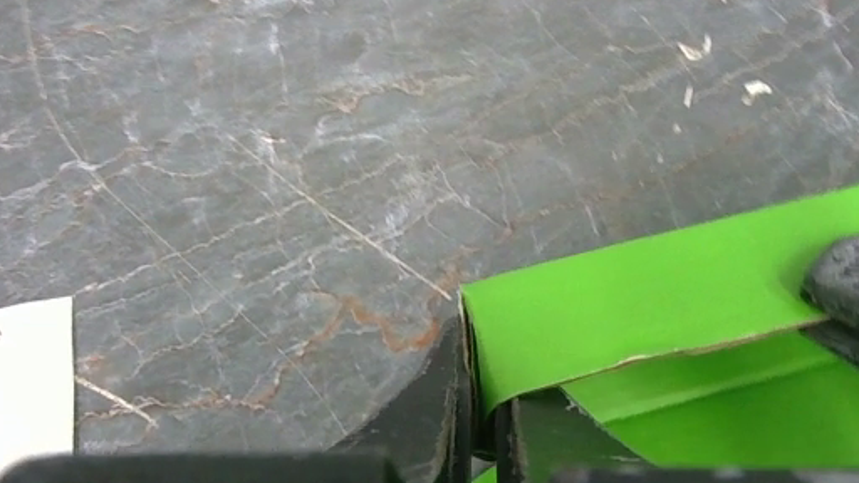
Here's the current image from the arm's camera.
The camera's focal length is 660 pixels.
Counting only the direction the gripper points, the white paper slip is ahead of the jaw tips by 1.8cm.
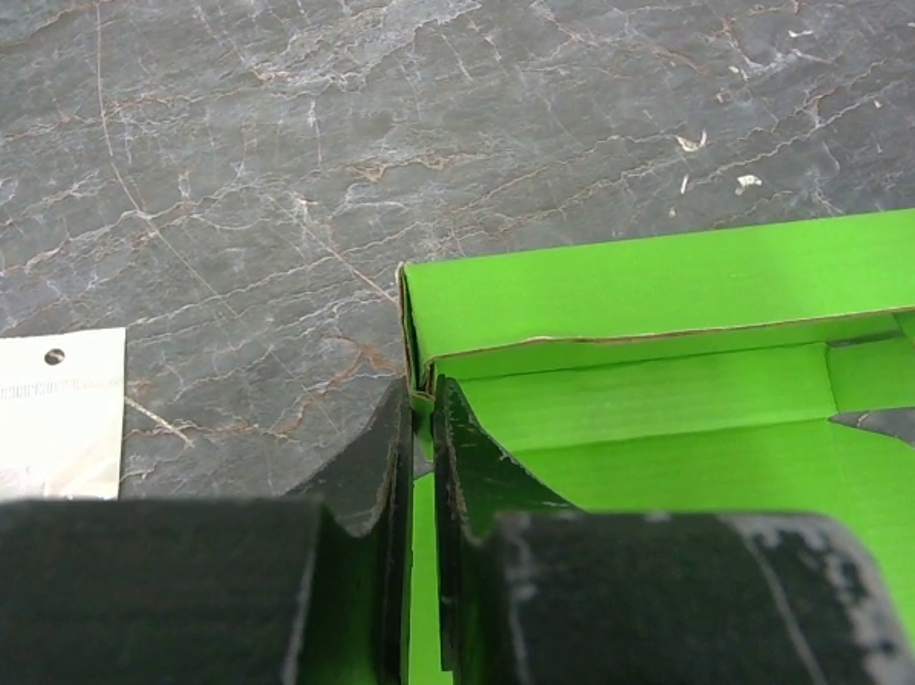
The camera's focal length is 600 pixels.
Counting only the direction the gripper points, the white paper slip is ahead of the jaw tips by 2.6cm.
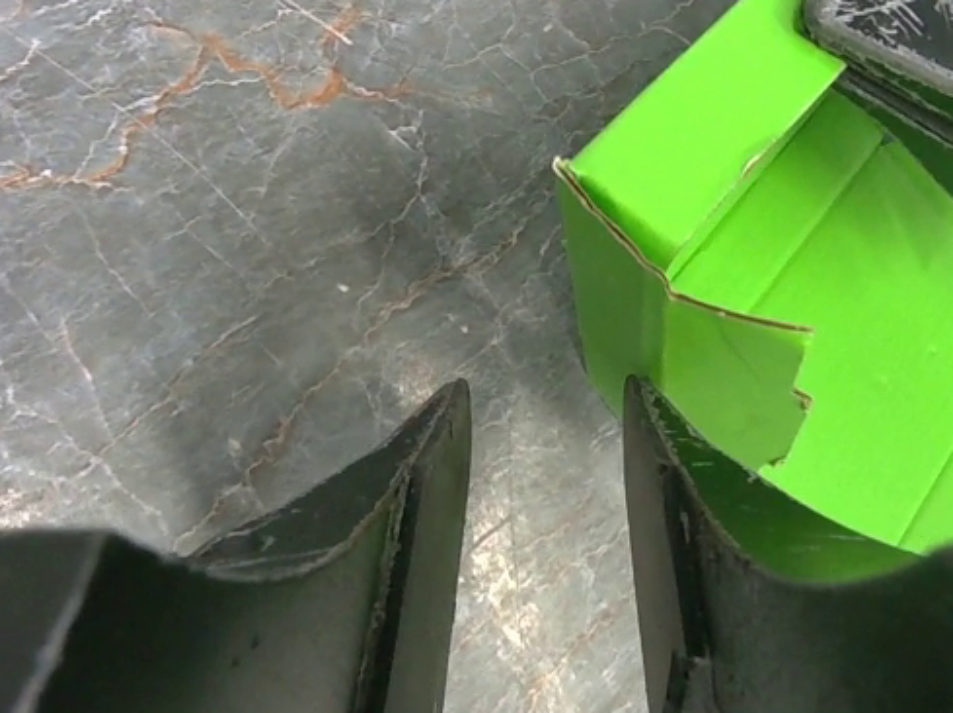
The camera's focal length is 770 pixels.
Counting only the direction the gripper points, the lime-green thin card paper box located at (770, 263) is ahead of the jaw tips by 6.6cm.
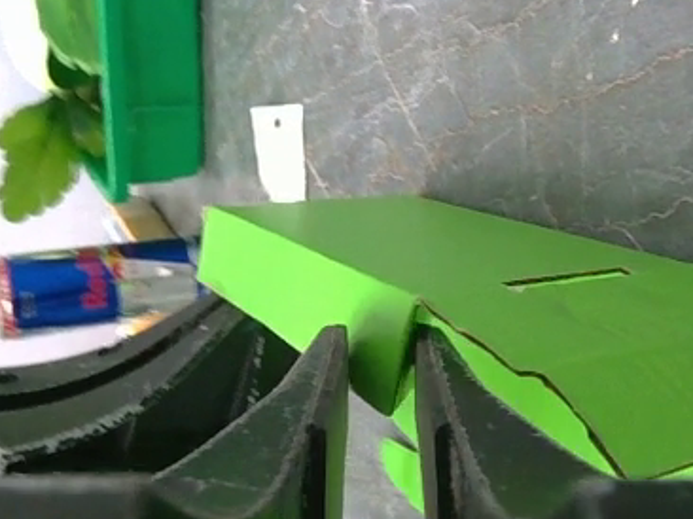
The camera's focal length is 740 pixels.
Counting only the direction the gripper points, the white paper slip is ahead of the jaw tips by 21.1cm.
